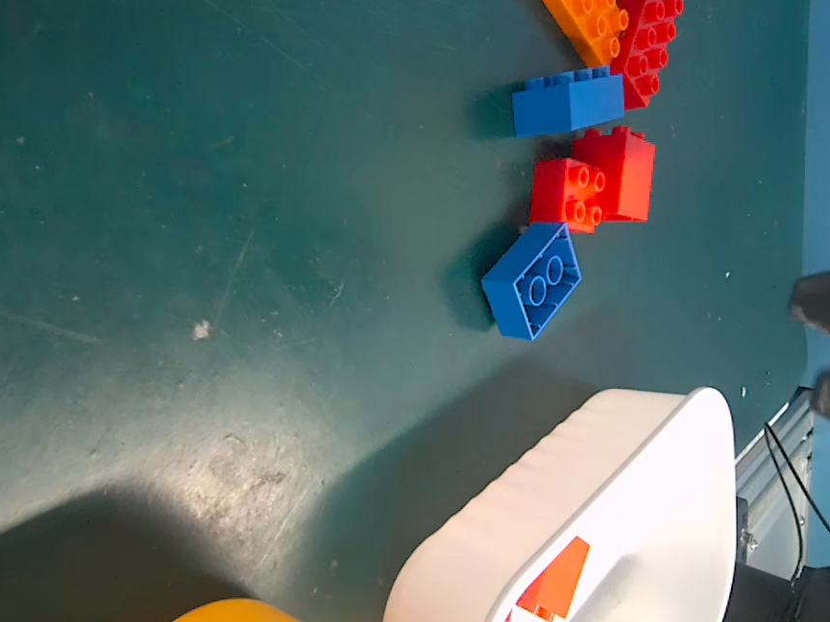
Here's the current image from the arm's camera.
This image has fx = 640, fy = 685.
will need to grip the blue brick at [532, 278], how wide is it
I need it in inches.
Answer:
2.1
